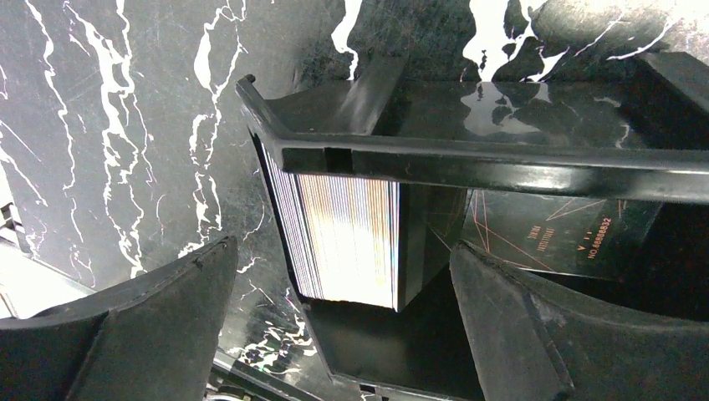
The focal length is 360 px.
From where this photo was taken, how far away is pixel (121, 244)? Report lengths in cm.

Around 28.7 cm.

How far off is pixel (521, 254) from pixel (271, 328)? Report lengths in cm.

About 20.8 cm, straight-line.

does pixel (500, 101) sit further than 24 cm away from the lens
Return a boolean.

false

Between pixel (121, 244) and pixel (93, 134), how far is it? Report lengths in cm.

About 10.3 cm, straight-line.

Estimate depth: pixel (74, 256). Report lengths in cm.

I'd estimate 32.3 cm.

What is the depth value of pixel (93, 134)? Report lengths in cm.

The camera is 22.0 cm from pixel (93, 134).

Pixel (341, 166) to pixel (74, 256), how far? Report lengths in cm.

My estimate is 34.4 cm.

Depth estimate for pixel (271, 328), please. Report lengths in cm.

The depth is 30.1 cm.

